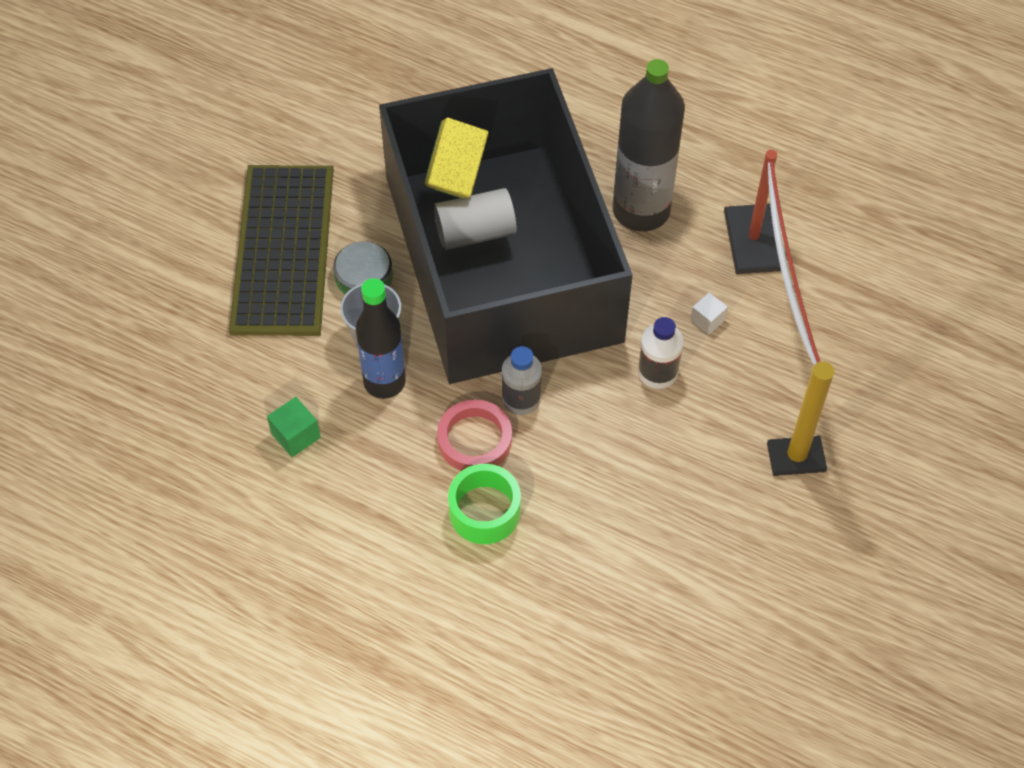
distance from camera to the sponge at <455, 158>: 7.6 feet.
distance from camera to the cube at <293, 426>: 7.3 feet.
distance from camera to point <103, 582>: 7.1 feet.
